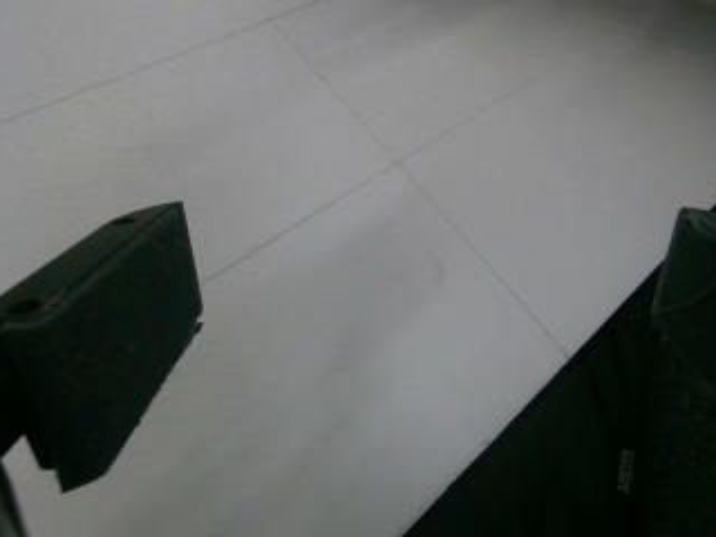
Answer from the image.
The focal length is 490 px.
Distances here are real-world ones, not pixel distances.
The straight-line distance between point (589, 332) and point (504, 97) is 12.1 cm.
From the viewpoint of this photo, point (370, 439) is 16.3 cm away.
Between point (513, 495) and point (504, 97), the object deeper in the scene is point (504, 97).
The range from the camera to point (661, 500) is 20.7 cm.
